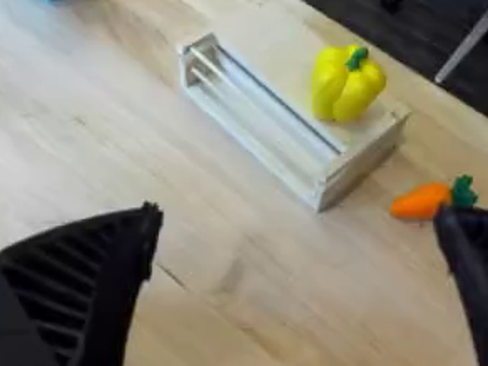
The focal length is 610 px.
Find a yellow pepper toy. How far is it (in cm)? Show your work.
Position in the image: (346, 76)
Endpoints: (349, 45), (349, 119)
Size in the image = 119 − 45 = 74 px
True size ≈ 5.9 cm
Distance = focal length × true size / size in the image = 610 × 5.9 / 74 = 48.6 cm
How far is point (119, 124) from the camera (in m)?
0.568
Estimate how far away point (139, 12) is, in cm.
64.0
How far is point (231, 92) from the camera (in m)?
0.573
